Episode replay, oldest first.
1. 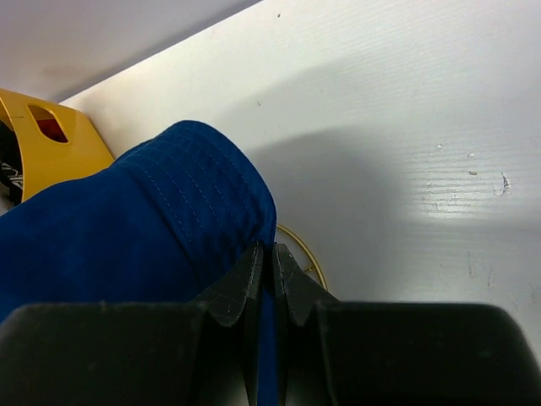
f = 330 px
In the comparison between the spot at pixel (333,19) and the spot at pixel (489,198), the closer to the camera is the spot at pixel (489,198).
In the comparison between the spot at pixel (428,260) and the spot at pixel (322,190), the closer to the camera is the spot at pixel (428,260).
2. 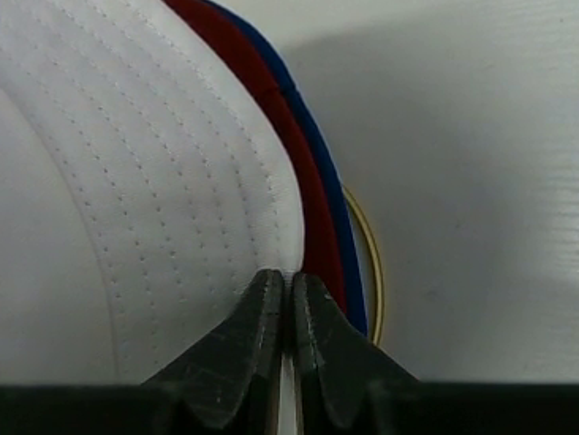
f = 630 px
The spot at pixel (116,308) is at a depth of 132 mm.
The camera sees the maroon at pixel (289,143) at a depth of 164 mm.
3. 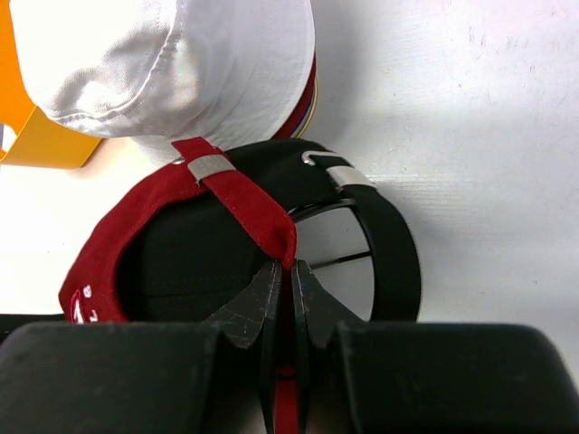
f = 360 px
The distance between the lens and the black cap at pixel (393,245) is 156 mm.
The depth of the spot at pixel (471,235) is 314 mm.
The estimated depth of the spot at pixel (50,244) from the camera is 601 mm.
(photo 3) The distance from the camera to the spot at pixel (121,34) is 201 mm.
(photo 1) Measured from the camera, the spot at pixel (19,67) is 435 mm away.
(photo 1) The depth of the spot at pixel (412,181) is 220 mm.
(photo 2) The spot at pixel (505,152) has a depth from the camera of 242 mm.
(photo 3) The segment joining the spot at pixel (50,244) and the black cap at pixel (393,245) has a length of 635 mm.
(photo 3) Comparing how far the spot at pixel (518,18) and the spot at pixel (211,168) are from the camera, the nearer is the spot at pixel (211,168).
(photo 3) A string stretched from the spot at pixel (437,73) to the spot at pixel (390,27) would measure 71 mm.
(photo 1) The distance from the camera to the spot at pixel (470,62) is 198 mm.
